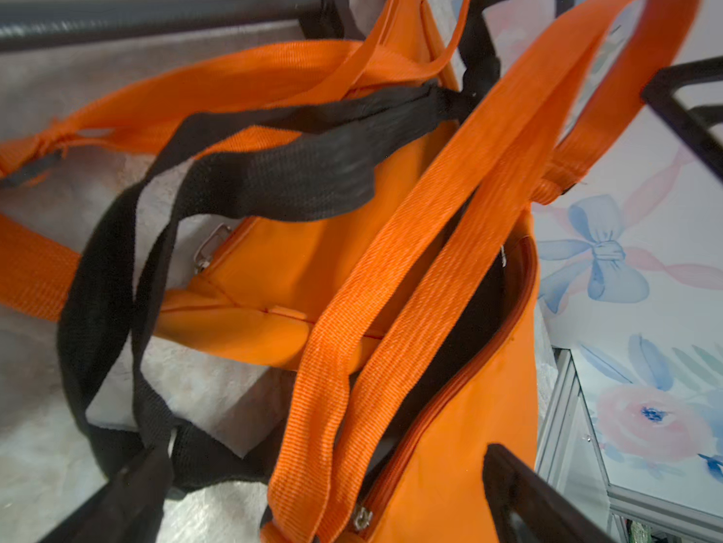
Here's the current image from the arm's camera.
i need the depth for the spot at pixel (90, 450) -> Approx. 4.5 in.
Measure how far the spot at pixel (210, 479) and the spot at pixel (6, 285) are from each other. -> Approx. 3.8 in.
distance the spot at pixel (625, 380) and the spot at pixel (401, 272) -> Approx. 21.6 in.
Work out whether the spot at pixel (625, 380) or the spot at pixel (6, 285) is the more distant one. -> The spot at pixel (625, 380).
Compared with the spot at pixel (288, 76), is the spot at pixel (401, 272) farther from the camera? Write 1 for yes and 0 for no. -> 0
